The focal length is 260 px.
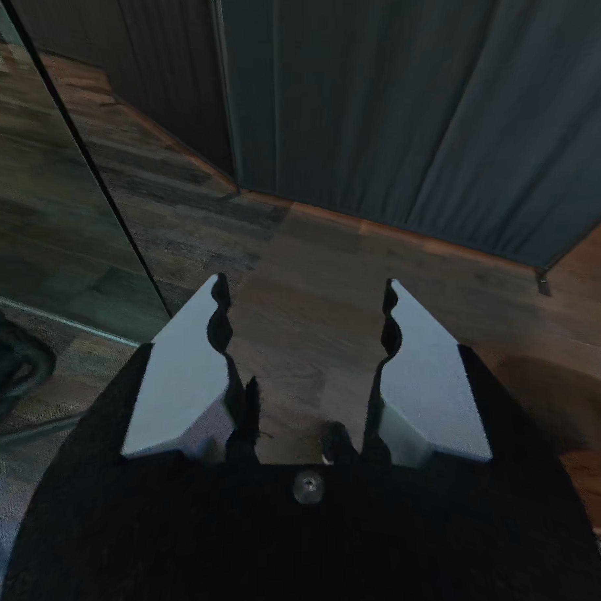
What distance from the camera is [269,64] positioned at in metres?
1.162

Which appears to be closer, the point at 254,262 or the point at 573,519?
the point at 573,519

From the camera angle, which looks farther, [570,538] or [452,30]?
[452,30]

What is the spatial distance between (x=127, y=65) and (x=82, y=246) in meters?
2.212

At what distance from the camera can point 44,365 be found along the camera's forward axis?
524mm

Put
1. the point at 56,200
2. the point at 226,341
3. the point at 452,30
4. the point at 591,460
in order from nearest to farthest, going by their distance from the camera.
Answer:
the point at 226,341
the point at 56,200
the point at 591,460
the point at 452,30

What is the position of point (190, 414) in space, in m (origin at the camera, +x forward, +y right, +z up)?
(0.066, -0.028, -0.029)

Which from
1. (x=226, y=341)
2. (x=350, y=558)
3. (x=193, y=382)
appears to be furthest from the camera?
(x=226, y=341)

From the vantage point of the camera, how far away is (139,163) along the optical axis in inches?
71.92

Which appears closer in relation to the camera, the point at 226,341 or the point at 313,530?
the point at 313,530

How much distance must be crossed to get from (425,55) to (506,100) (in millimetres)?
355

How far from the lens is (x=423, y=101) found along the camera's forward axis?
1.086 m

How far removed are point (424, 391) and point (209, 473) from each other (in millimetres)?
57

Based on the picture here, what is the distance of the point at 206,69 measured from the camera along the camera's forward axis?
131.9cm

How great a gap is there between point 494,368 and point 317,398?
0.750m

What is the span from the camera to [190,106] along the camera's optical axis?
1.599 meters

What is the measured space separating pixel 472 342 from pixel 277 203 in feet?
4.293

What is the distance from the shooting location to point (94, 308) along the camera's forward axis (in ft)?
3.189

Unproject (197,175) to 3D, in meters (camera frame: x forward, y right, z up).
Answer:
(1.802, -0.690, 0.839)

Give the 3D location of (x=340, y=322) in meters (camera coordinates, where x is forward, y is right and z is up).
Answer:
(1.141, 0.177, -0.096)

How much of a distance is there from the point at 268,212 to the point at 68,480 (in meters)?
1.655

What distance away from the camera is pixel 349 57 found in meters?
1.065

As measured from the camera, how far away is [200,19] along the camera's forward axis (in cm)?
116.7
